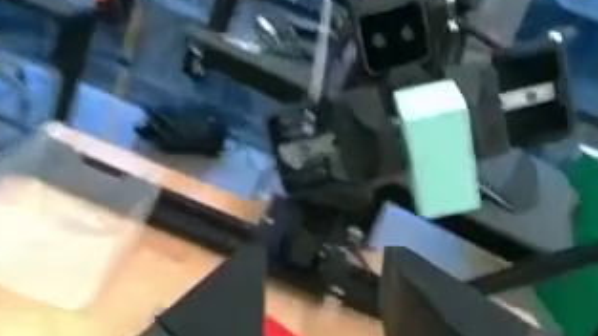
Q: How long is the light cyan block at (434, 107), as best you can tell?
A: I'd guess 7.3 centimeters.
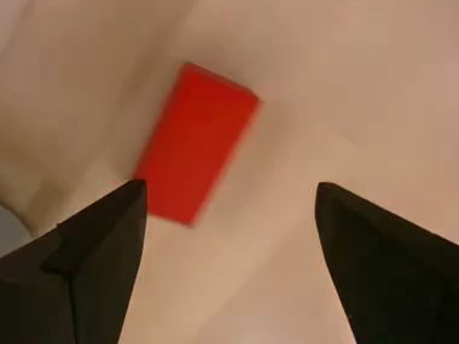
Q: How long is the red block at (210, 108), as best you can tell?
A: I'd guess 6.4 centimeters.
